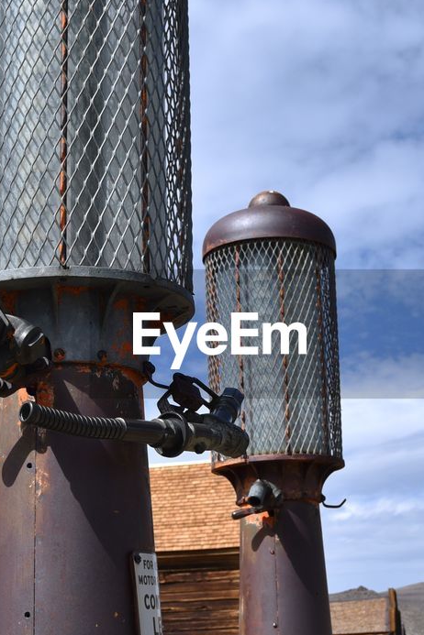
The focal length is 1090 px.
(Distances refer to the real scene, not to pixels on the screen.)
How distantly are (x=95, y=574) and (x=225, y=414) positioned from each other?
986mm

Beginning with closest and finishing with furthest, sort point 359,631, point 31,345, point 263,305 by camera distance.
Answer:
point 31,345 → point 263,305 → point 359,631

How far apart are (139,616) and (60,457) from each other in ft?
2.03

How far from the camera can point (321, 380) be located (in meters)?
8.42

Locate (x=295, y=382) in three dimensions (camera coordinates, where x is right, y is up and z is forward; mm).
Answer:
(632, -496, 8317)

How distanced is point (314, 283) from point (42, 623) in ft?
17.2

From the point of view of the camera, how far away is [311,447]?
8.10 m

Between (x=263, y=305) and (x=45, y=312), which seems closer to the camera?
(x=45, y=312)

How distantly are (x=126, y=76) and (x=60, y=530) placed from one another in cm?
176

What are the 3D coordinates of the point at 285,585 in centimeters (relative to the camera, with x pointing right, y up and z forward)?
(53, -193, 784)

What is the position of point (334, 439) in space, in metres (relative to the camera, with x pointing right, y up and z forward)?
(0.94, -0.93, 8.36)

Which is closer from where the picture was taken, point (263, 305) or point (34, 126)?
point (34, 126)

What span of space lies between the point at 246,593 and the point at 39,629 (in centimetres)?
452

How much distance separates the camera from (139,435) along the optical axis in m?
3.87

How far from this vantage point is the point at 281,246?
27.9 feet

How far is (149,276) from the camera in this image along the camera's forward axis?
4033 millimetres

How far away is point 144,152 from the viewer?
4.22 meters

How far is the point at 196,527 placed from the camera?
806 inches

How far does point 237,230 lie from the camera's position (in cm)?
859

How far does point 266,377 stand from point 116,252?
14.7 ft

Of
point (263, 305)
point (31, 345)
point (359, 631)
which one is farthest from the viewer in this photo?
point (359, 631)

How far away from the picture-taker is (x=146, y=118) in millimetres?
4269
